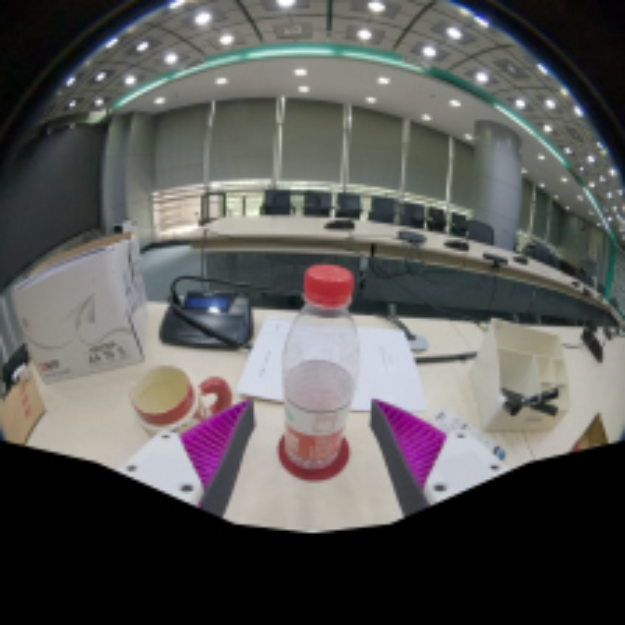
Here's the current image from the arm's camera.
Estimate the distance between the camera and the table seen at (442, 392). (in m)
roughly 0.4 metres
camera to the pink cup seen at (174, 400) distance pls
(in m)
roughly 0.2 metres
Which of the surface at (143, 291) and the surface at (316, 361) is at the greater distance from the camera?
the surface at (143, 291)
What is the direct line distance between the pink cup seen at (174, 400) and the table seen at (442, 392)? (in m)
roughly 0.4 metres
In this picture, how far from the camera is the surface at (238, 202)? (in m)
roughly 4.2 metres
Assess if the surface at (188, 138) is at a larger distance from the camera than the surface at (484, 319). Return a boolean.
true
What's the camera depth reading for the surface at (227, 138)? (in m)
roughly 3.5 metres
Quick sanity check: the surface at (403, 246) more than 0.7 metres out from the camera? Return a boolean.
true
